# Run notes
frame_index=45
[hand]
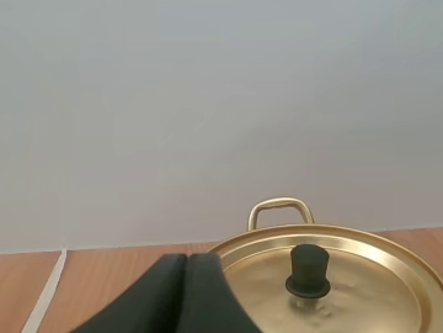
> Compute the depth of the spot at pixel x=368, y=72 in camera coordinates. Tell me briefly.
Roughly 0.455 meters from the viewpoint.
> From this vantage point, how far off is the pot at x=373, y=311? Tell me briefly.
About 0.273 meters from the camera.
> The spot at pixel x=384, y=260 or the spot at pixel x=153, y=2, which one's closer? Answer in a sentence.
It looks like the spot at pixel x=384, y=260 is nearer.
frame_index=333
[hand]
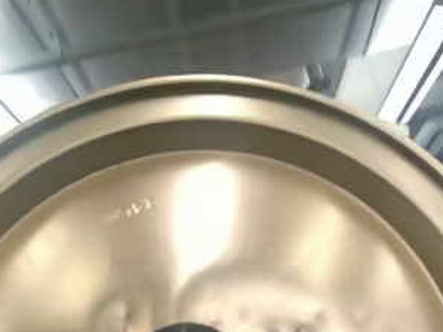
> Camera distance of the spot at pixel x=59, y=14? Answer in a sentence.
The spot at pixel x=59, y=14 sits about 2.245 meters away.
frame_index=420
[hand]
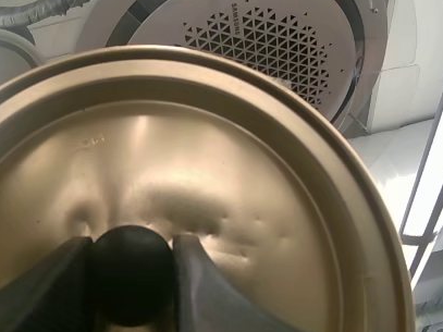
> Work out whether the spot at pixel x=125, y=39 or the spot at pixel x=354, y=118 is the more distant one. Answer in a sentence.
That's the spot at pixel x=354, y=118.
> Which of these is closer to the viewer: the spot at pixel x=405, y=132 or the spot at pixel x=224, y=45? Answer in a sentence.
The spot at pixel x=224, y=45 is nearer the lens.
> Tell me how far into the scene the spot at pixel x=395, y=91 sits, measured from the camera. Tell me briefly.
About 2.209 meters.
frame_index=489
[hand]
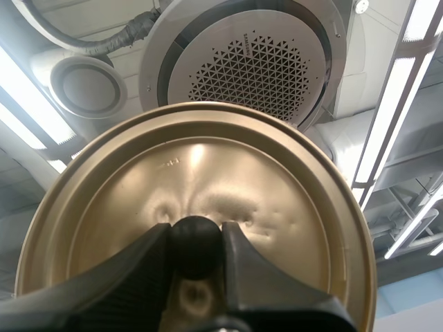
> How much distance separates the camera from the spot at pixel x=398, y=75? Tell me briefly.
Roughly 1.395 meters from the viewpoint.
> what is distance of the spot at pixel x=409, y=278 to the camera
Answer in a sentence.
Its depth is about 4.531 meters.
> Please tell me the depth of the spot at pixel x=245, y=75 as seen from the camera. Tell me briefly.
1.215 meters.
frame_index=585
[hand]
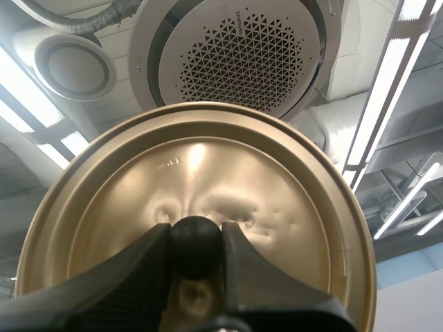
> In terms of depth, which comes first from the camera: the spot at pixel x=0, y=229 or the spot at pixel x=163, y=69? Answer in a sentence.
The spot at pixel x=163, y=69 is in front.
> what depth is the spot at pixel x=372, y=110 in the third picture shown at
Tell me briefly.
Close to 2.305 meters.
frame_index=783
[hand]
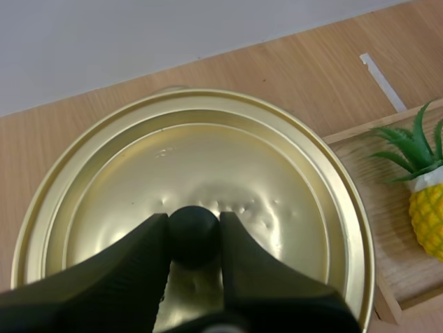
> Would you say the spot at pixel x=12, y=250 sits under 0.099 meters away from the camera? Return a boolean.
false
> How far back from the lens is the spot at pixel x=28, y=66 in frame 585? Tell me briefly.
Around 1.251 meters.
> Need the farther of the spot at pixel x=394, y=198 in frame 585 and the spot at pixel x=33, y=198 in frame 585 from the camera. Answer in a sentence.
The spot at pixel x=394, y=198 in frame 585 is further.
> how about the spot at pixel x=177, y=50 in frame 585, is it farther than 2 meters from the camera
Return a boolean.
false
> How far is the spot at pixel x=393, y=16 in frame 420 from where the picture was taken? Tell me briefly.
1.365 meters.
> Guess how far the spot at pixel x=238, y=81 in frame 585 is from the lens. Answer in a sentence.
I'd say 1.312 meters.
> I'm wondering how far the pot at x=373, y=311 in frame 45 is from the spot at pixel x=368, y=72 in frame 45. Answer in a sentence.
That's roughly 0.258 meters.
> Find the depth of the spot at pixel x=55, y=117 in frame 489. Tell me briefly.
Around 1.362 meters.
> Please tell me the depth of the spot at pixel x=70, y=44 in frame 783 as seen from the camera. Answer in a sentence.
I'd estimate 0.260 meters.
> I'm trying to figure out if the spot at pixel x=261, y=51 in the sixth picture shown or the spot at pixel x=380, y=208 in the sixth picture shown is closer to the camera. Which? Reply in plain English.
The spot at pixel x=380, y=208 in the sixth picture shown, by the look of it.
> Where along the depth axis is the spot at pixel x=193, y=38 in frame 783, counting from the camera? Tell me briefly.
Looks like 0.296 meters.
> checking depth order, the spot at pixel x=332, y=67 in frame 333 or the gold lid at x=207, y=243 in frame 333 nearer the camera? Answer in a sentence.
That would be the gold lid at x=207, y=243 in frame 333.
